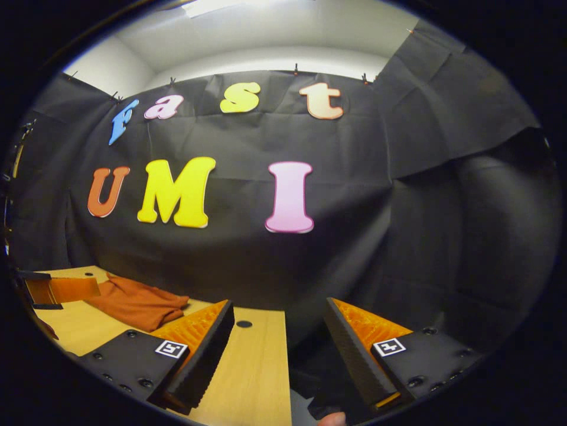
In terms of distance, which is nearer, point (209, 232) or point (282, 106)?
point (209, 232)

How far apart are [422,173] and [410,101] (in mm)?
380

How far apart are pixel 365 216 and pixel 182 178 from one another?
0.752 metres

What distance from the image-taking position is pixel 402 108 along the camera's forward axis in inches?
23.21

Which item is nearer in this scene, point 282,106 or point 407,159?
point 407,159

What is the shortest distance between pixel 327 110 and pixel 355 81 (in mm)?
382

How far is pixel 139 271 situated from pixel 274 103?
111.5 centimetres

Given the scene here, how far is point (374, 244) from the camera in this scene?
0.669 metres

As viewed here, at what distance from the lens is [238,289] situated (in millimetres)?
672

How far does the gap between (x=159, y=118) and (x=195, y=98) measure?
0.233 m

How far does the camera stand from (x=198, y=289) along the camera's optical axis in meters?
0.666

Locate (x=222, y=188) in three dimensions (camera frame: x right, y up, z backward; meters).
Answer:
(-0.233, 0.107, -0.693)

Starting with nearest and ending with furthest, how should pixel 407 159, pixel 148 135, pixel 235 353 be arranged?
pixel 235 353, pixel 407 159, pixel 148 135

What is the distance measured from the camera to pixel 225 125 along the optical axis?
0.765 meters

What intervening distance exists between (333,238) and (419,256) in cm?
32.8

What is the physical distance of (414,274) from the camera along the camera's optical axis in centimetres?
49.2

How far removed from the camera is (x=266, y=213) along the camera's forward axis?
0.681 metres

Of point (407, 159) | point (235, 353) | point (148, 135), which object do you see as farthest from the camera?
point (148, 135)

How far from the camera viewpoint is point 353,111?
2.484 feet

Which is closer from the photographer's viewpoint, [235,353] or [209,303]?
[235,353]

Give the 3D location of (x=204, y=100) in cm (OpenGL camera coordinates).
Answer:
(-41.7, 68.4, -77.7)

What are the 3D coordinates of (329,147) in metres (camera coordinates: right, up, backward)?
(0.196, 0.315, -0.740)

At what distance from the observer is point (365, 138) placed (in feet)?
2.383
